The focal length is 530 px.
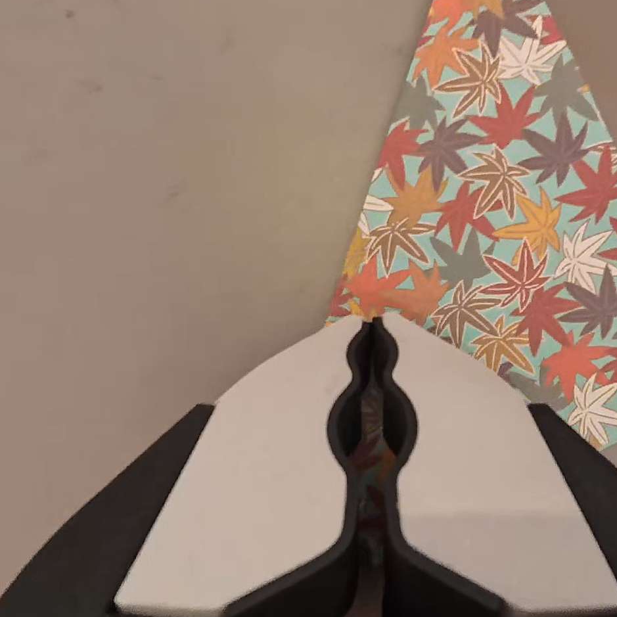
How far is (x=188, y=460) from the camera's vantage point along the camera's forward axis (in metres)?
0.09

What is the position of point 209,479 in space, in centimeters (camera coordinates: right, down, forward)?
(-1.4, 2.6, 8.1)

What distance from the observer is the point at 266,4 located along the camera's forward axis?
0.17 m

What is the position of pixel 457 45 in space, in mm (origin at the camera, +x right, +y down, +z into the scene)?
(43, -73, 153)

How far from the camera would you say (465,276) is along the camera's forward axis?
0.14 m

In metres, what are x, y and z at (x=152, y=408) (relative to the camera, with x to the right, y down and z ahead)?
(-0.043, 0.029, 0.153)

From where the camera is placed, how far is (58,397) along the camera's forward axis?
15.9cm

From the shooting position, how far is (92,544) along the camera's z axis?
0.07 meters

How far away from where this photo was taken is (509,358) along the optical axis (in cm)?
13.7

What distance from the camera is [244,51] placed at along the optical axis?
6.48 inches

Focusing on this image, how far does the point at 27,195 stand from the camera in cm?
17.0

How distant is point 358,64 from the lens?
6.22 inches
